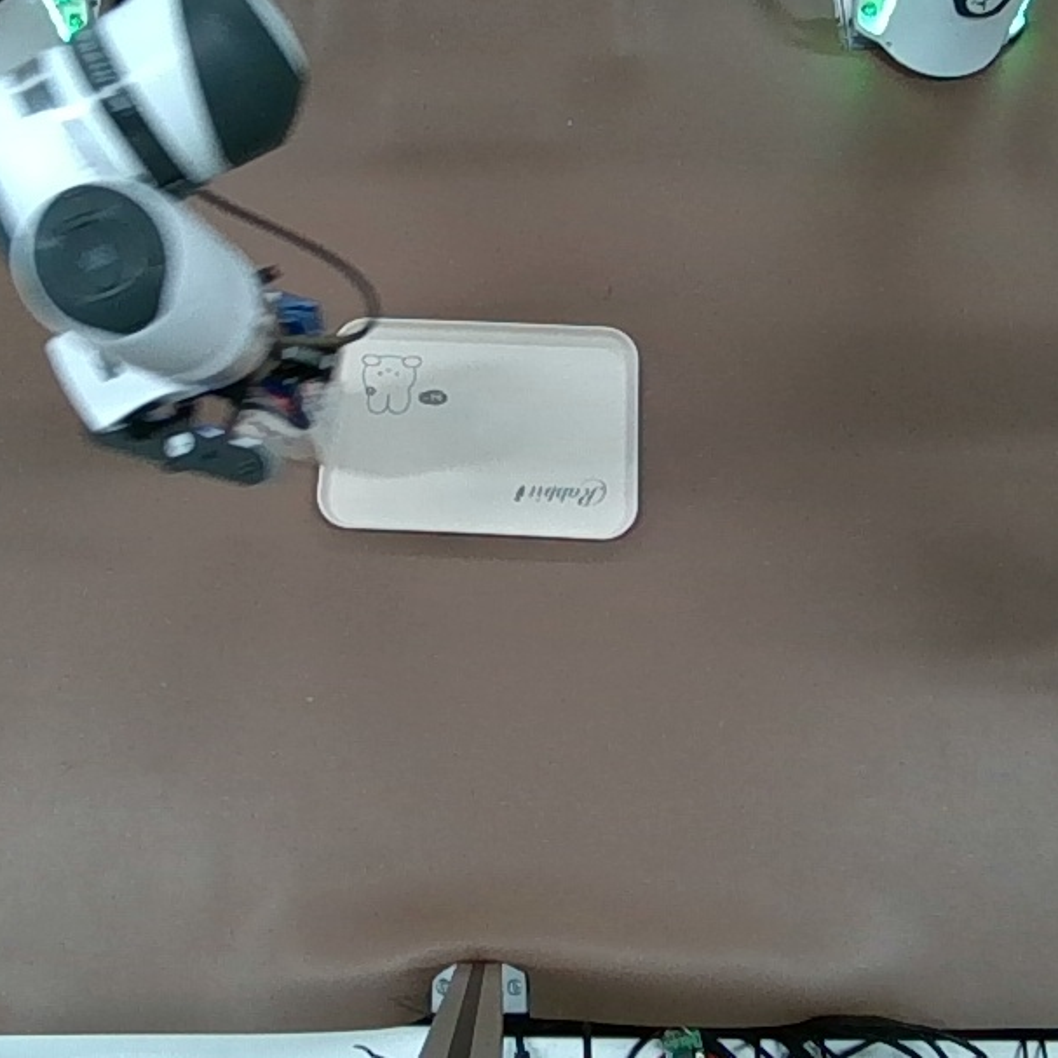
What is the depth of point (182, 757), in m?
1.031
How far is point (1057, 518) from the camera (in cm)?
109.0
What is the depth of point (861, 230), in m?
1.205
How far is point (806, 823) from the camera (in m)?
0.999
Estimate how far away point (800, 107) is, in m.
1.259
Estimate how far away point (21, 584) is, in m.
1.088
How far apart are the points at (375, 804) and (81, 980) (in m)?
0.282
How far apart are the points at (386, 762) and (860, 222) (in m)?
0.731
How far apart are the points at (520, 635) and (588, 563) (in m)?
0.093
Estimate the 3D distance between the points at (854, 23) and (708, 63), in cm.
16.9
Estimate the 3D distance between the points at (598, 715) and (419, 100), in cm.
67.8
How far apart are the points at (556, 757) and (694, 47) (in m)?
0.786
